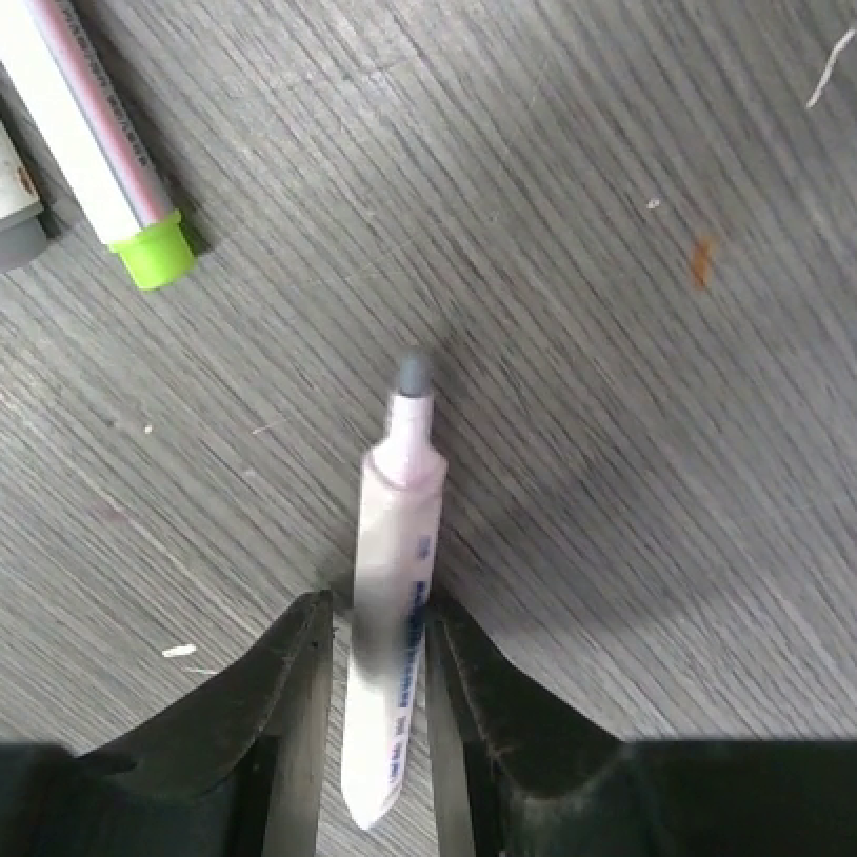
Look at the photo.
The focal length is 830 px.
the pen at [403, 468] range from camera ... 12 cm
